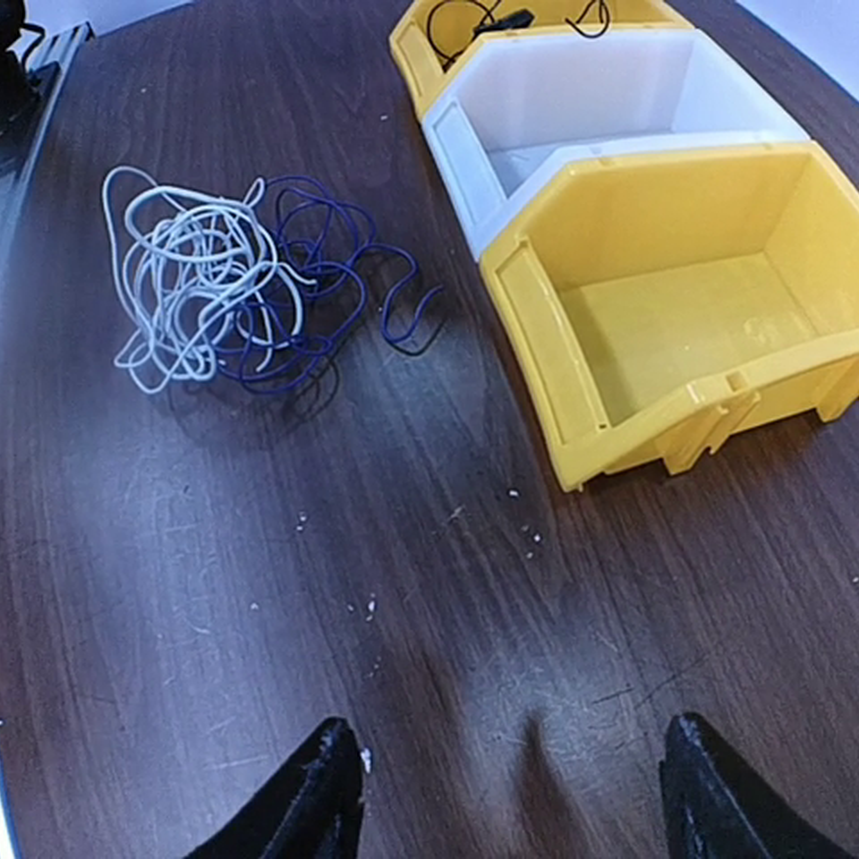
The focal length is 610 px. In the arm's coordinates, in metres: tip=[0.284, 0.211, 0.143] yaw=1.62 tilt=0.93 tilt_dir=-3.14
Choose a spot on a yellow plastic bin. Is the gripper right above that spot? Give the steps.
Yellow plastic bin: at (698, 296)
Where the gripper would land: (493, 744)
Gap right in the picture ≈ 0.109 m
Gap up in the picture ≈ 0.211 m
Picture right, in the arm's axes = (cos(yaw), sin(yaw)) = (cos(1.62), sin(1.62)) = (-0.049, 0.999)
Picture up, in the arm's axes = (-sin(yaw), cos(yaw)) = (-0.999, -0.049)
Move = gap right × picture right + gap up × picture up = 0.109 × (-0.049, 0.999) + 0.211 × (-0.999, -0.049) = (-0.216, 0.099) m
Goal = tip + move = (0.284, 0.211) + (-0.216, 0.099) = (0.068, 0.310) m
Distance to move = √((-0.216)² + 0.099²) = 0.238 m
Lined up (within 0.02 m)? 0.238 ≥ 0.02, so no
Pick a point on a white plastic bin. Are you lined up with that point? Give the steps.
White plastic bin: at (535, 106)
Where the gripper would land: (493, 744)
Gap right in the picture ≈ 0.025 m
Gap up in the picture ≈ 0.332 m
Picture right, in the arm's axes = (cos(yaw), sin(yaw)) = (cos(1.62), sin(1.62)) = (-0.049, 0.999)
Picture up, in the arm's axes = (-sin(yaw), cos(yaw)) = (-0.999, -0.049)
Move = gap right × picture right + gap up × picture up = 0.025 × (-0.049, 0.999) + 0.332 × (-0.999, -0.049) = (-0.333, 0.009) m
Goal = tip + move = (0.284, 0.211) + (-0.333, 0.009) = (-0.049, 0.220) m
Distance to move = √((-0.333)² + 0.009²) = 0.333 m
Lined up (within 0.02 m)? 0.333 ≥ 0.02, so no
